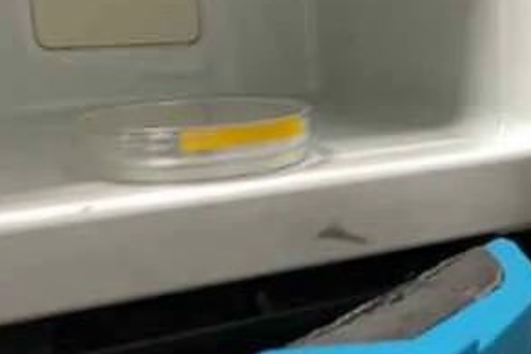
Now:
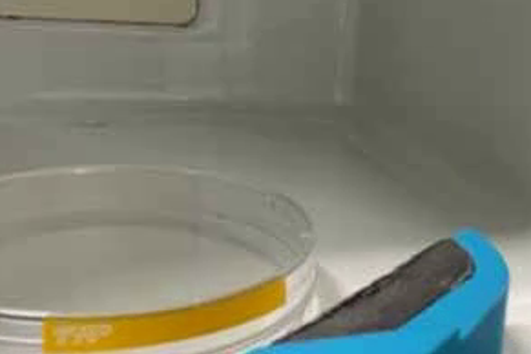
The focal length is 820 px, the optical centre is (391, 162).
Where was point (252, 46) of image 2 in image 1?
[243, 53]
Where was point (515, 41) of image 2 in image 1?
[424, 7]
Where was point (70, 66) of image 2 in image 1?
[112, 80]
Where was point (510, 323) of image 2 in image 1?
[432, 151]
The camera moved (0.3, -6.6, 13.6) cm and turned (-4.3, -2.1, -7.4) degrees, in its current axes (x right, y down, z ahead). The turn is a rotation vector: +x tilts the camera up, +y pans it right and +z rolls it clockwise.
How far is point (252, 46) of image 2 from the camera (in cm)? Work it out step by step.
In image 1: (243, 53)
Lens distortion: small
Corrected for the turn = (243, 53) rotated by (4.3, 2.1, 7.4) degrees = (291, -26)
Disparity in y = -26 − 46 = -72 px
Pixels from centre = -26 − 162 = -188 px
Depth = (focal length × move down − pixels from centre × move ahead) / disparity = (820 × (-6.6) − (-188) × 13.6) / (-72) = (-5412 − (-2556.8)) / (-72) = -2855.2 / (-72) = 39.7 cm
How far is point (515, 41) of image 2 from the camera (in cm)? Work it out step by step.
In image 1: (424, 7)
Lens distortion: small
Corrected for the turn = (424, 7) rotated by (4.3, 2.1, 7.4) degrees = (479, -50)
Disparity in y = -50 − 41 = -91 px
Pixels from centre = -50 − 162 = -212 px
Depth = (focal length × move down − pixels from centre × move ahead) / disparity = (820 × (-6.6) − (-212) × 13.6) / (-91) = (-5412 − (-2883.2)) / (-91) = -2528.8 / (-91) = 27.8 cm
